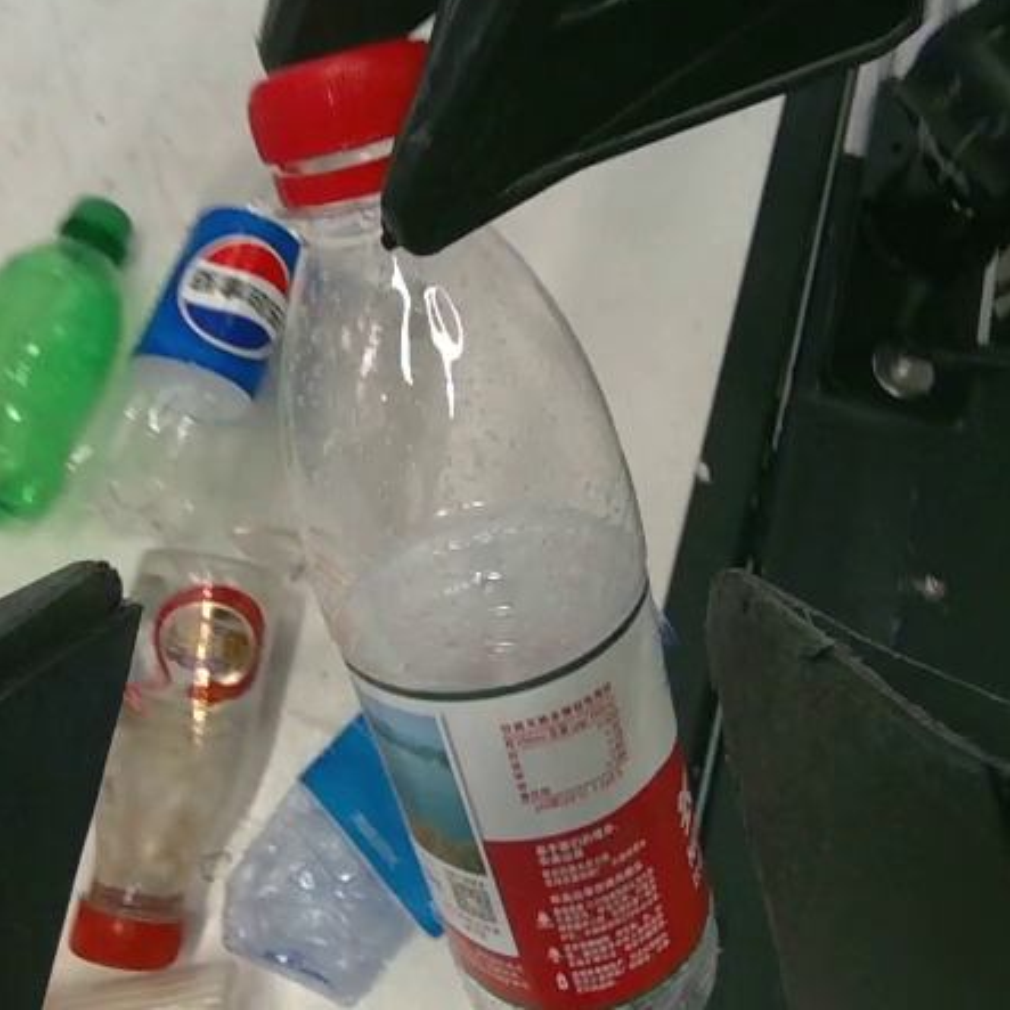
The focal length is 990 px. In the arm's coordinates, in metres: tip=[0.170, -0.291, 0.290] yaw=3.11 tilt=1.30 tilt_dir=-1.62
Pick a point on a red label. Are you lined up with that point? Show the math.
Red label: pixel (593, 892)
Spot straight below the gripper: (410, 613)
Error right in the picture ≈ 0.036 m
Error up in the picture ≈ -0.042 m
Picture right, in the arm's axes = (cos(yaw), sin(yaw)) = (cos(3.11), sin(3.11)) = (-1.000, 0.032)
Picture up, in the arm's axes = (-sin(yaw), cos(yaw)) = (-0.032, -1.000)
Move = error right × picture right + error up × picture up = 0.036 × (-1.000, 0.032) + (-0.042) × (-0.032, -1.000) = (-0.035, 0.043) m
New position = tip + move = (0.170, -0.291) + (-0.035, 0.043) = (0.135, -0.248) m
Distance to move = √((-0.035)² + 0.043²) = 0.055 m
Lined up (within 0.02 m)? 0.055 ≥ 0.02, so no
